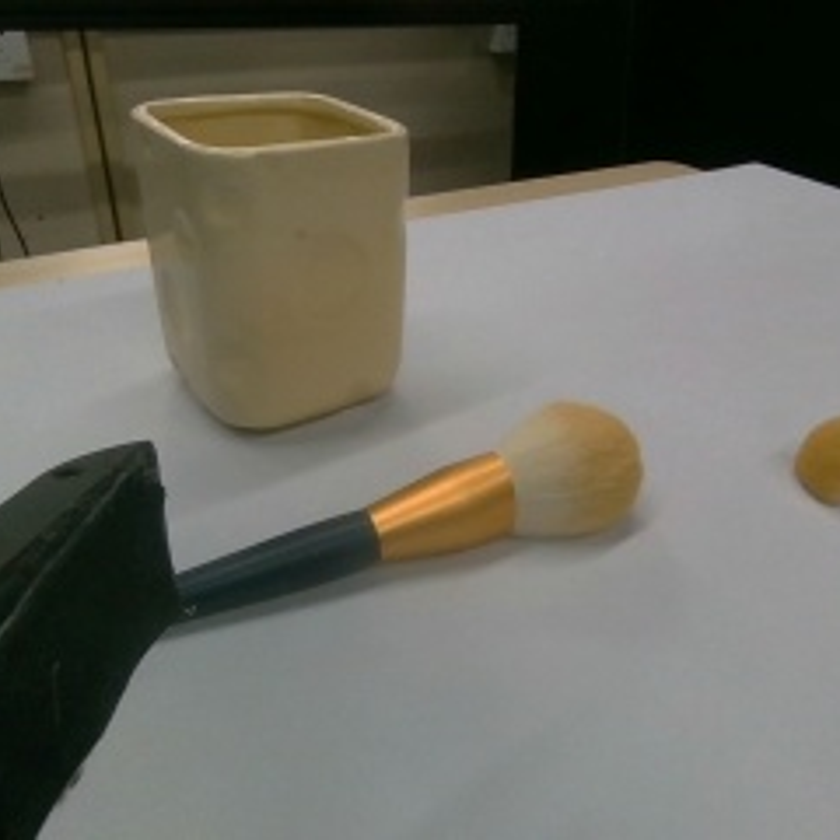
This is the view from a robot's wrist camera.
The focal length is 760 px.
Before I go further, how long is the cup? Round it. 5 inches
Can I get the width of the cup? Round it. 4 inches
depth from camera for the cup
Round it. 9 inches
Give me the depth of the brush near (554, 484). Round it. 9 inches
